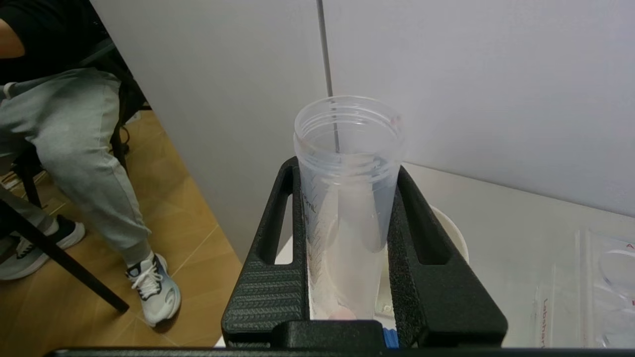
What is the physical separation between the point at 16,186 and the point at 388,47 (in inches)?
83.41

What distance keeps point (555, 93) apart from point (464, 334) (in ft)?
0.867

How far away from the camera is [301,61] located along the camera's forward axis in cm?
36.3

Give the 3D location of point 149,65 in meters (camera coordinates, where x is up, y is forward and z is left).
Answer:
(0.189, 0.541, 0.282)

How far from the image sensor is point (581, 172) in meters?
0.279

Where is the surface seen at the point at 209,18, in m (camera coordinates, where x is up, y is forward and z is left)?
(0.197, 0.398, 0.132)

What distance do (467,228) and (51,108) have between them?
121.1 cm

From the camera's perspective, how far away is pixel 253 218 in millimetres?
761

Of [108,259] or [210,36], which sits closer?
[210,36]

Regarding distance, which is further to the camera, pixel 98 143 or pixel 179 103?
pixel 98 143

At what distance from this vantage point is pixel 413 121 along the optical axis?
1.101 feet

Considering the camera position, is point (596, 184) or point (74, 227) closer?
point (596, 184)

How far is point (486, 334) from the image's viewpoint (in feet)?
0.205

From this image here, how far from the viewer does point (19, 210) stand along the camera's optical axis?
126.1cm

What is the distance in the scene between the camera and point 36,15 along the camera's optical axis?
917mm

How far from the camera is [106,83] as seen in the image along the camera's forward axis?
1.167m
